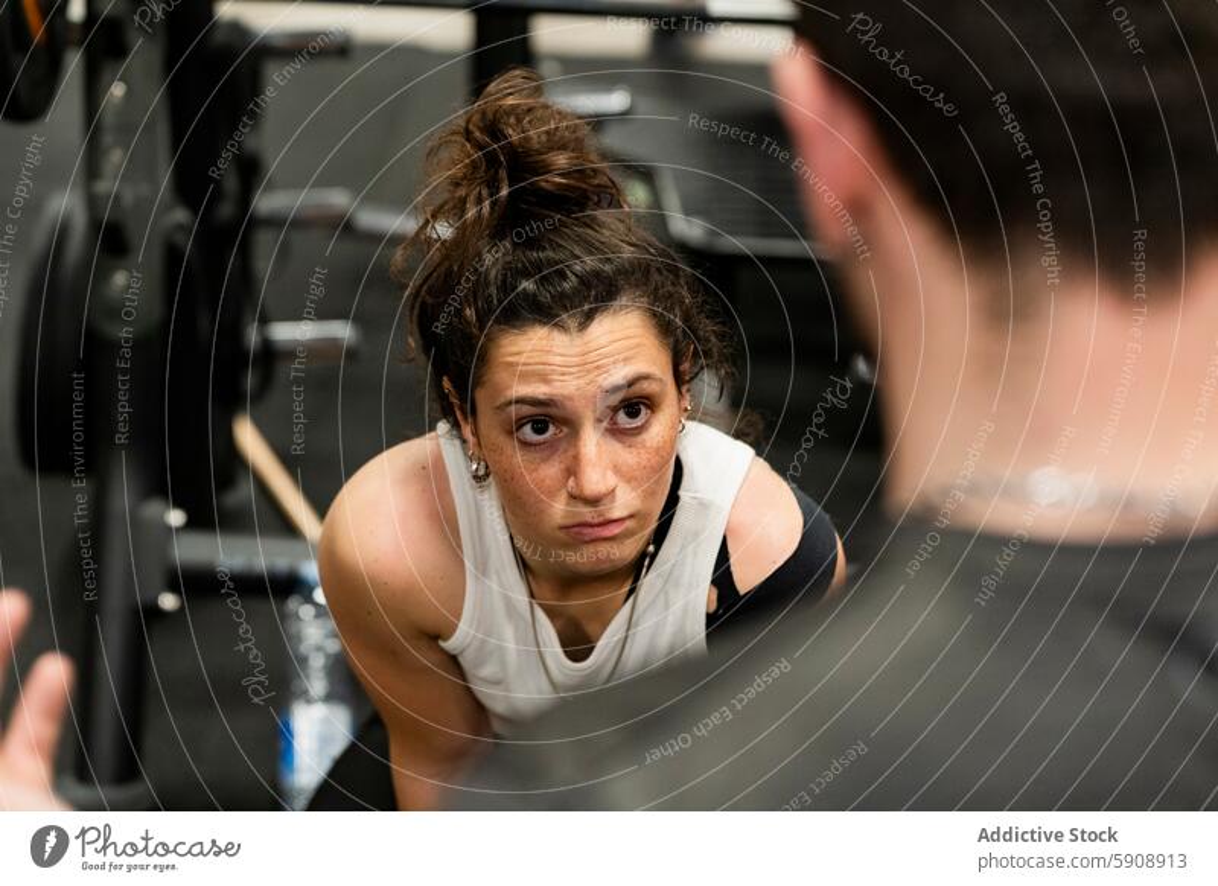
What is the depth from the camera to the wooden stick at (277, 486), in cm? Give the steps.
Edges: (233, 420), (318, 540)
Real span across the view ~ 10.2 cm
Span in the image = sqrt((318 - 233)**2 + (540 - 420)**2) = 147 px
Focal length ~ 4780 px
Depth = focal length * real span / span in the image = 4780 * 10.2 / 147 = 331.7 cm
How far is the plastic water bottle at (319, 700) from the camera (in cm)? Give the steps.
Edges: (306, 561), (306, 806)
Real span across the view ~ 17.2 cm
Span in the image = 806 - 561 = 245 px
Depth = focal length * real span / span in the image = 4780 * 17.2 / 245 = 335.6 cm
